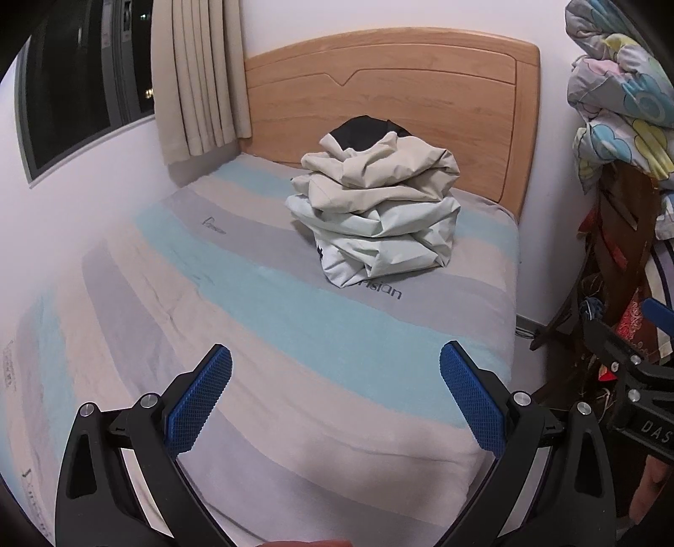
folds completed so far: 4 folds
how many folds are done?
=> 4 folds
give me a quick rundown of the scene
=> A gripper with blue pads is facing a bed with a striped sheet and a wooden headboard. A bunched-up pile of fabric sits near the head of the bed, with a curtain and dark window on the left. On the right there's more patterned bedding piled up on something dark, and part of another gripper-like device.
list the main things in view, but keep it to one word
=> Bedding
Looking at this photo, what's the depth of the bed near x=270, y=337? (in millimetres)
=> 444 mm
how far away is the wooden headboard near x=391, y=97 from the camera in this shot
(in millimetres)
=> 695 mm
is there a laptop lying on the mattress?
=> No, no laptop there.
